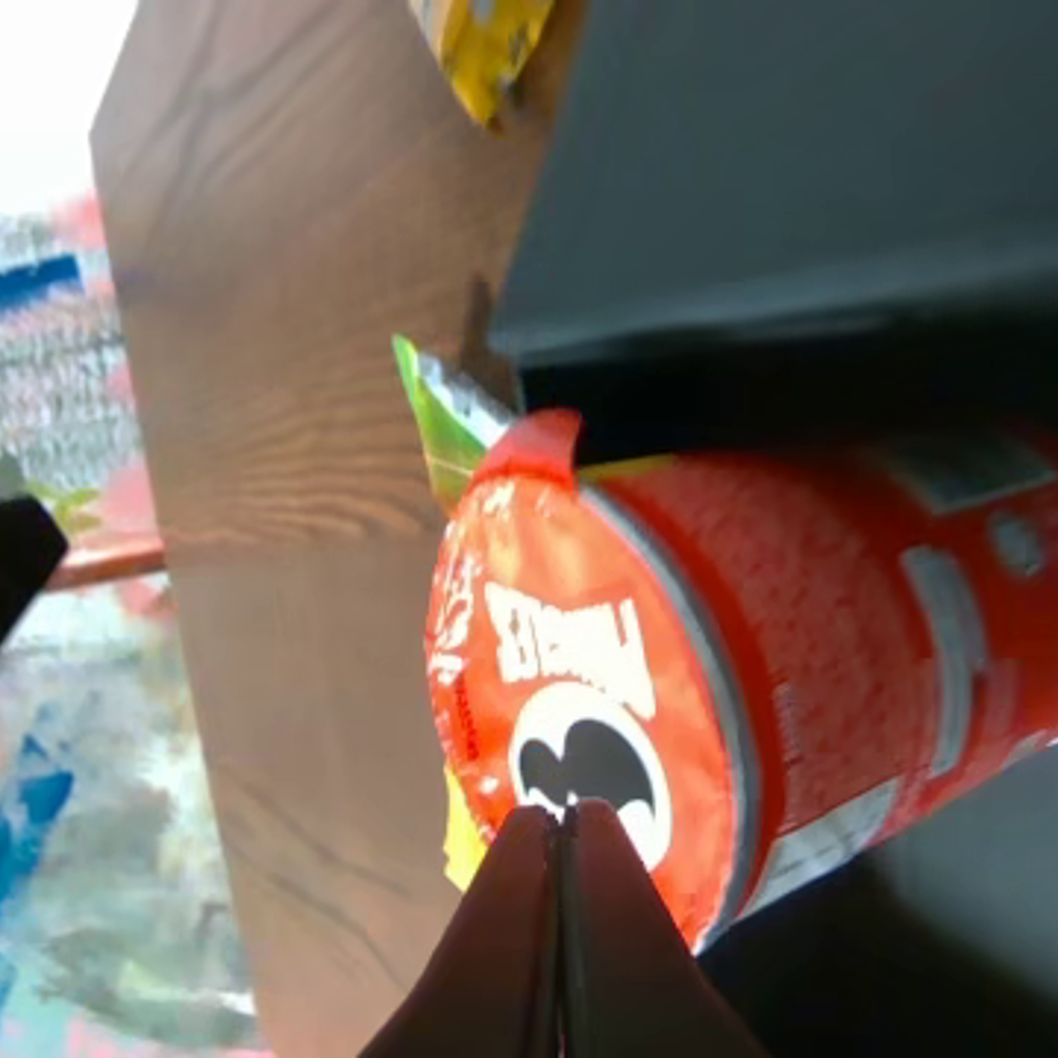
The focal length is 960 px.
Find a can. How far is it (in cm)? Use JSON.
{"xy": [762, 645], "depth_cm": 11.1}
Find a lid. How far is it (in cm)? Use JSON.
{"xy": [571, 659], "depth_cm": 12.8}
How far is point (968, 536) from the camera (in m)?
0.137
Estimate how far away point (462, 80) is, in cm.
27.0
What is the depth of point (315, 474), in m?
0.479
